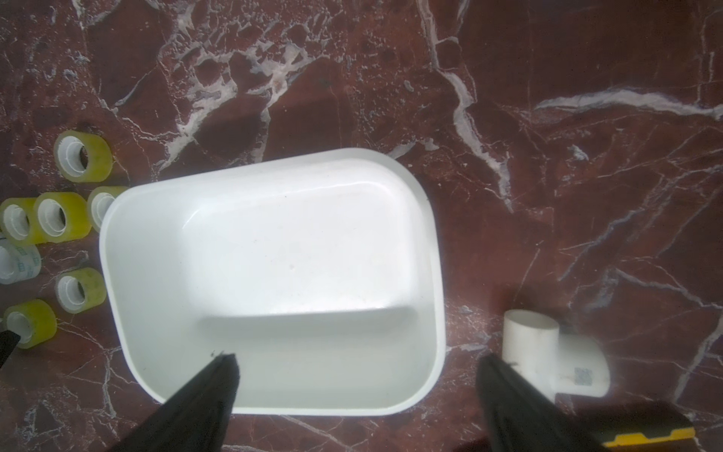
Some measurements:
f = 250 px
Prompt: what sideways move puts the gripper in line with the yellow tape roll seen at (81, 294)? Use a full sentence.
Response: The left/right displacement of the yellow tape roll seen at (81, 294) relative to the tool tip is 30.9 centimetres left.

Prompt: How far in the gripper's pointing direction does the yellow tape roll seen at (81, 294) lie beyond the fingertips? Use a full sentence.
Response: The approach depth from the fingertips to the yellow tape roll seen at (81, 294) is about 15.6 centimetres.

